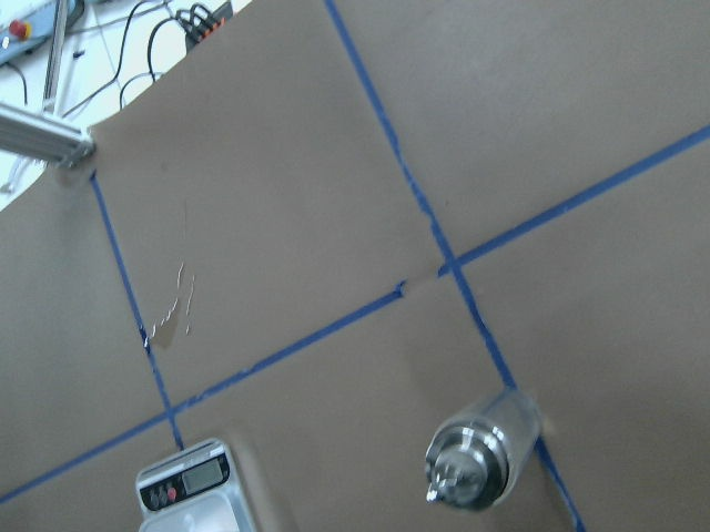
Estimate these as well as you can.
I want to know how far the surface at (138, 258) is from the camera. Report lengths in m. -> about 0.671 m
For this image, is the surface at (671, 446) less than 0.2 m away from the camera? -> no
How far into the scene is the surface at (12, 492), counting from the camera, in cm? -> about 73.3 cm
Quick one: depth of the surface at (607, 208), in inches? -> about 17.9 in
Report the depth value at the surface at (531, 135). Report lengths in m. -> about 0.485 m
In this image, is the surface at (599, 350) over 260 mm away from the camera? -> yes
